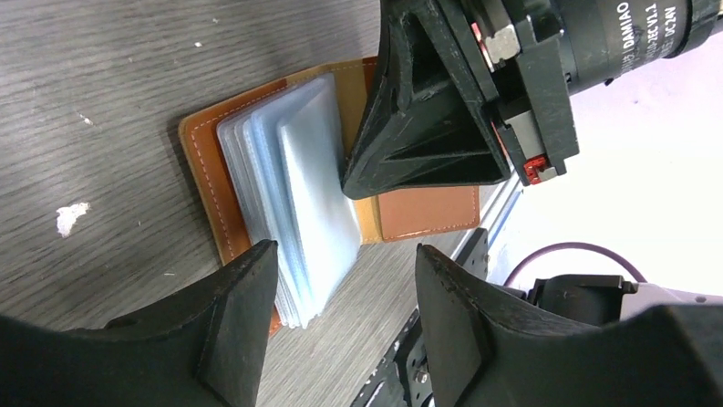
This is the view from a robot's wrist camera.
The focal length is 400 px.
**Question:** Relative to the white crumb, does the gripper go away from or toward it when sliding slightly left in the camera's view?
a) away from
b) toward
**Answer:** b) toward

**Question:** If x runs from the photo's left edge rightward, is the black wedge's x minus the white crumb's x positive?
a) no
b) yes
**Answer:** b) yes

